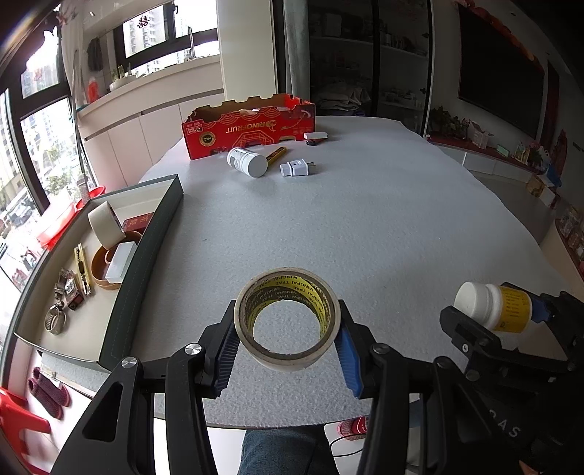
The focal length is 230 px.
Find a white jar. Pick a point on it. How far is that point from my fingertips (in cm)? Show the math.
Where the fingertips would meet: at (286, 308), depth ≈ 13.1 cm
White jar: at (248, 162), depth ≈ 32.1 cm
Ahead = object depth − fingertip depth = 32.1 − 13.1 = 19.0 cm
Right of the fingertips ≈ -5.8 cm
Down from the fingertips ≈ -16.6 cm
Distance = √(ahead² + right² + down²) = √(19.0² + (-5.8)² + (-16.6)²) = 25.9 cm
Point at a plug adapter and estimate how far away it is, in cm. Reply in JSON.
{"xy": [298, 168], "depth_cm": 33.3}
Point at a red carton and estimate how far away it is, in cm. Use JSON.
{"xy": [252, 124], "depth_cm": 41.9}
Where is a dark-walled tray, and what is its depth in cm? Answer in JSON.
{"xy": [145, 263], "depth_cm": 20.2}
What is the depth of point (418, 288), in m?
0.186
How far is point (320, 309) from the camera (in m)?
0.110
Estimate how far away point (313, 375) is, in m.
0.140
